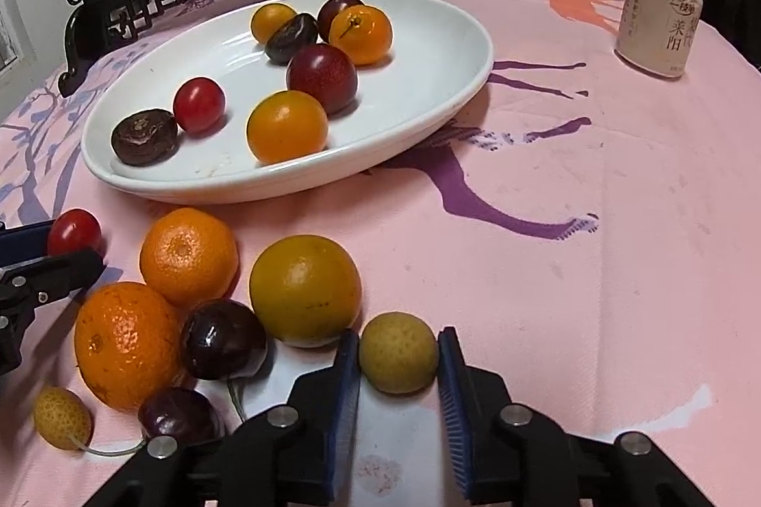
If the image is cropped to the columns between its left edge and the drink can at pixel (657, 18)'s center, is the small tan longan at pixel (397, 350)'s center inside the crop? yes
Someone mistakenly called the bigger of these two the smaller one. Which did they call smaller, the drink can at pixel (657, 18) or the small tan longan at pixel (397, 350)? the drink can
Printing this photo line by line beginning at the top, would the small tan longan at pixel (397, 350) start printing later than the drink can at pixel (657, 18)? yes
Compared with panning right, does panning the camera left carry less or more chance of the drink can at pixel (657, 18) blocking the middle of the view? less
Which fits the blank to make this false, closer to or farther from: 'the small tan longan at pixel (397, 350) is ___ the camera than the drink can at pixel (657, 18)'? farther from
